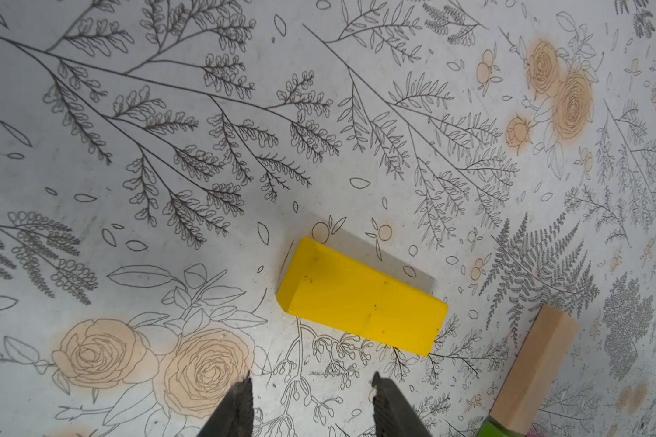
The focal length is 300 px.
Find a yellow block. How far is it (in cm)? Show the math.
Location: (334, 292)
Edges: (349, 332), (376, 271)
Span in pixels = √((376 − 349)² + (332 − 271)²) = 67 px
Real span ≈ 2.9 cm
Distance from the camera = focal length × real span ÷ span in pixels = 300 × 2.9 ÷ 67 = 13.0 cm
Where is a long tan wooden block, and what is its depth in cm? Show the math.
Location: (538, 362)
Edges: (506, 427), (563, 312)
Span in pixels = √((563 − 506)² + (427 − 312)²) = 128 px
Real span ≈ 8.7 cm
Distance from the camera = focal length × real span ÷ span in pixels = 300 × 8.7 ÷ 128 = 20.4 cm
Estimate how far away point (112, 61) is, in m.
0.094
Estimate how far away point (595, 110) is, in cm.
20.5
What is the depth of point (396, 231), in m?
0.153
